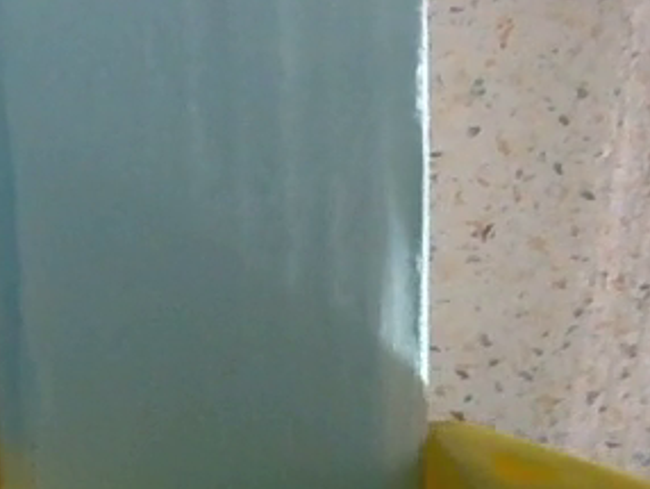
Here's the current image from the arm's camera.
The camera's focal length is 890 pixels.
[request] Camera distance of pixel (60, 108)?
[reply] 7.5 centimetres.
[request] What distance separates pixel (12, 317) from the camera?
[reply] 7.8 centimetres.
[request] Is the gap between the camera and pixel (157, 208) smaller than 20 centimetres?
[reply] Yes.
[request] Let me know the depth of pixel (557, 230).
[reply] 19.1 centimetres.
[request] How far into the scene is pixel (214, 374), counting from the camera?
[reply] 8.2 centimetres.
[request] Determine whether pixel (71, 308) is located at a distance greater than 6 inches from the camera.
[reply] No.
